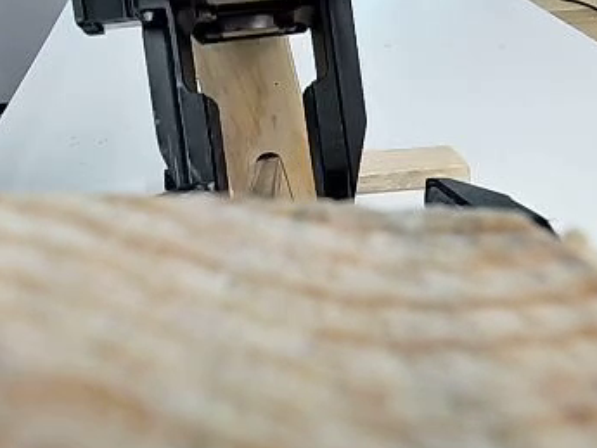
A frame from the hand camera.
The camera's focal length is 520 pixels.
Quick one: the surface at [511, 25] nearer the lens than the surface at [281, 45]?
No.
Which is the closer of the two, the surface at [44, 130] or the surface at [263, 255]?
surface at [263, 255]
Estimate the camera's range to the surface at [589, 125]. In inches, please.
18.0
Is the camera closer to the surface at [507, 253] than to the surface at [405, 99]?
Yes.
